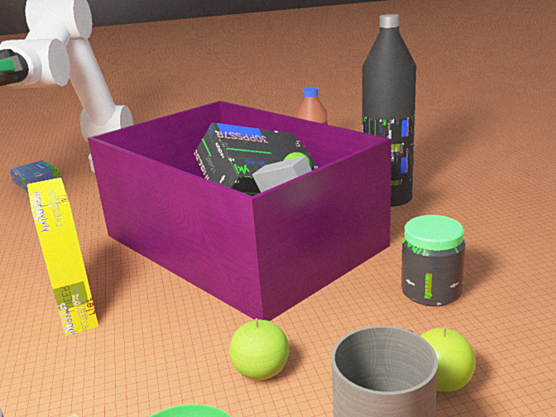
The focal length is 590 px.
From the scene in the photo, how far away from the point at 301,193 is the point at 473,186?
19.04 inches

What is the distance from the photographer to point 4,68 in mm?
800

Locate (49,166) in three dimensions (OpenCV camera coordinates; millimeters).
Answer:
(-471, -86, 1229)

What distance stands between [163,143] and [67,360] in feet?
1.40

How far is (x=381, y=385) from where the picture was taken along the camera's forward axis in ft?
1.84

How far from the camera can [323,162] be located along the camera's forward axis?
922 millimetres

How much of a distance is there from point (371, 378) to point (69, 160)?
1.01 m

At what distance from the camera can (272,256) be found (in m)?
0.71

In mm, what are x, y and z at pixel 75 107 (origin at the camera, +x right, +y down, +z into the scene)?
(-608, -302, 1793)

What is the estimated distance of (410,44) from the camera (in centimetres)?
242.4

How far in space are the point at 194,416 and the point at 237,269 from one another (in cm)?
20.4

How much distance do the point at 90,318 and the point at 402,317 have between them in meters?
0.39

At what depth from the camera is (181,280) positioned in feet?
2.76

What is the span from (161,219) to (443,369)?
437 mm

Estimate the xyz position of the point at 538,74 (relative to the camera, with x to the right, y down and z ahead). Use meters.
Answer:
(0.808, -0.415, 1.808)

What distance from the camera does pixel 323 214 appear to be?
2.472ft

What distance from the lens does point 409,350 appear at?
531 millimetres

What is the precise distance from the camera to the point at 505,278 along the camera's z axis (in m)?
0.79

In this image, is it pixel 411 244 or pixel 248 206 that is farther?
pixel 411 244
